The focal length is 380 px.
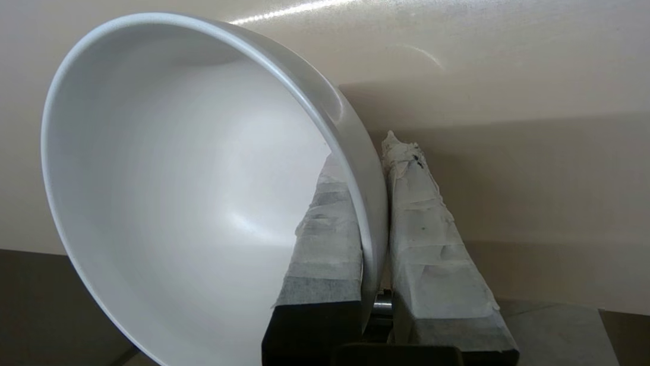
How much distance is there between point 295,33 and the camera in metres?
0.20

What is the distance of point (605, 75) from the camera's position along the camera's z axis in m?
0.15

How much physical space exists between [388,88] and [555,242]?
0.11 metres

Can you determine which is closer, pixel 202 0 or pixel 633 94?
pixel 633 94

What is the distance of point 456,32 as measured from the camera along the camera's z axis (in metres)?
0.17

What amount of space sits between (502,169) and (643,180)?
56 millimetres

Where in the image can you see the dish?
(184,196)

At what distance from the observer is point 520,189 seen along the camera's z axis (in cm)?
17.7

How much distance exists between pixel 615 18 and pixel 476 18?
5.3 centimetres

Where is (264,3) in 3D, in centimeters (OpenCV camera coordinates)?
(-3.2, -9.4, 20.0)

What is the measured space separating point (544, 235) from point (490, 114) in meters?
0.06

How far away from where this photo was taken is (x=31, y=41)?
27.6cm

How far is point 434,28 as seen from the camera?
0.17 meters

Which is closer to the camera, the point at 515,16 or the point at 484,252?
the point at 515,16

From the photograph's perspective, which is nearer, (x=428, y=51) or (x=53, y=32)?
(x=428, y=51)

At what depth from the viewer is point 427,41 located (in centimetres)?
17.4

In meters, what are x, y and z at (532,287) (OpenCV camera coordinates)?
(0.103, 0.052, 0.186)

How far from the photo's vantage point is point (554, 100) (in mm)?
160
